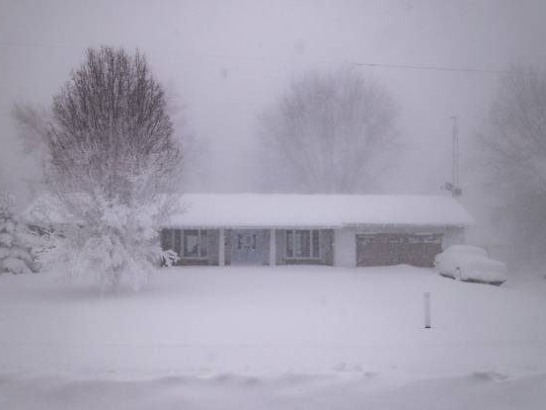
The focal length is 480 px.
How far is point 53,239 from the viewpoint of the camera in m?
16.0

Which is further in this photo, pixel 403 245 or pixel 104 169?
pixel 403 245

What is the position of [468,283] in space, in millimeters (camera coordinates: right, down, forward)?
(8274, 3302, 20326)

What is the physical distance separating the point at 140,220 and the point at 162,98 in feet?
19.0

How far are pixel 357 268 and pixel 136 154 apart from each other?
1413 centimetres

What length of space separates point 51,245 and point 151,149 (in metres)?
4.96

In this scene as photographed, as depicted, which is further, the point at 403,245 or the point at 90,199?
the point at 403,245

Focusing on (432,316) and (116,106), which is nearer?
(432,316)

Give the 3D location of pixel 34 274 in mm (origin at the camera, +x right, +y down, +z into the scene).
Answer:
(-11970, 3463, 23898)

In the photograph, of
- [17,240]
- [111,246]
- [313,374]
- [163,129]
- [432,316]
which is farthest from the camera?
[17,240]

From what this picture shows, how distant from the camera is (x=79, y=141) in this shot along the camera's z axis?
17.0m

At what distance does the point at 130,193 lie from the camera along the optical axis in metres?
16.4

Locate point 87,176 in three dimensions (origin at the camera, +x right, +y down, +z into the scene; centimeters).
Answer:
(-622, -96, 1599)

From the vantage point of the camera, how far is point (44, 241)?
15.9 metres

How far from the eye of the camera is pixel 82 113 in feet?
57.2

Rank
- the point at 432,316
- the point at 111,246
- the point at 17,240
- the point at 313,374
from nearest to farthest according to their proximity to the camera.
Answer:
1. the point at 313,374
2. the point at 432,316
3. the point at 111,246
4. the point at 17,240

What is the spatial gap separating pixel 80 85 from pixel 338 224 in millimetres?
14350

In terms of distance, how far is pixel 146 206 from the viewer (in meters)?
16.2

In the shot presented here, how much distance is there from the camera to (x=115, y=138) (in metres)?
16.6

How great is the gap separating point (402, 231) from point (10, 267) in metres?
20.3

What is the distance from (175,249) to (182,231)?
3.51 ft

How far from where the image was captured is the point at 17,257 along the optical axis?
79.0 feet

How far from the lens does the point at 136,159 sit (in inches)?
657
